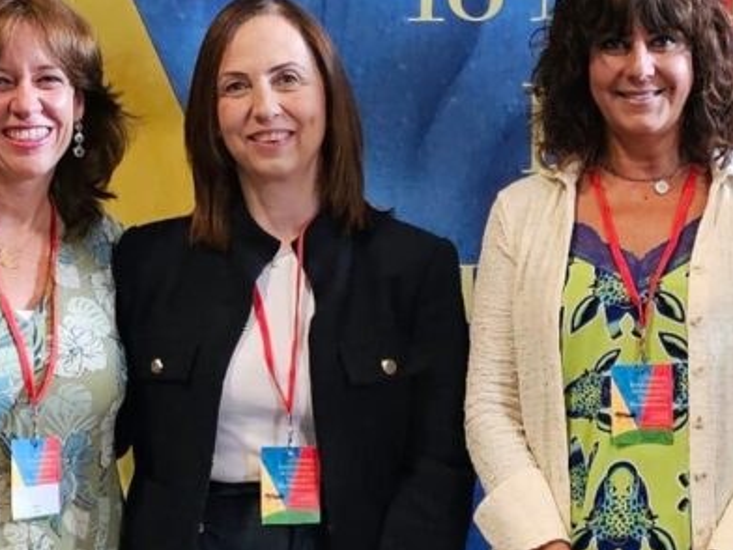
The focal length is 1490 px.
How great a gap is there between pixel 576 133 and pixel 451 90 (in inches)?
33.2

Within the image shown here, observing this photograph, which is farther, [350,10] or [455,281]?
[350,10]

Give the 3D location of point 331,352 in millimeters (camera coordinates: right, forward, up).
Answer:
(-53, 2307, -120)

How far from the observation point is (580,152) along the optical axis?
234 cm

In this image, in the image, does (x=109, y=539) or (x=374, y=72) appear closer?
(x=109, y=539)

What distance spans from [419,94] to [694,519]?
134cm

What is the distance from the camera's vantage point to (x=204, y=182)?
2.43 meters

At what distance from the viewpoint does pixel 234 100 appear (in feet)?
7.69

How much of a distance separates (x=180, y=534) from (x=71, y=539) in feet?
0.55

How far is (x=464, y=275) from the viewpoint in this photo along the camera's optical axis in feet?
10.6

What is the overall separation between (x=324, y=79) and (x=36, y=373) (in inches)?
25.1

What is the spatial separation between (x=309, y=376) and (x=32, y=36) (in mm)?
673

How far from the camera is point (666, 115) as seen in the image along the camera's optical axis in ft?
7.24

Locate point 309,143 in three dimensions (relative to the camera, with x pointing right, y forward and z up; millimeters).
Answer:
(-89, 2362, 208)

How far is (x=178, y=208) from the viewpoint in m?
3.31

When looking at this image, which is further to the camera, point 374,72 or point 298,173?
point 374,72

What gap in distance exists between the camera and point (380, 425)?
2.33m

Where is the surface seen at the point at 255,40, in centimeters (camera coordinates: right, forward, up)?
(-17, 236, 37)

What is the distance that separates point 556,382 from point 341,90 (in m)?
0.60

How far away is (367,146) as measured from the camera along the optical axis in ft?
10.5

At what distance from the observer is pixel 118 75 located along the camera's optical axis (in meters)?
3.28
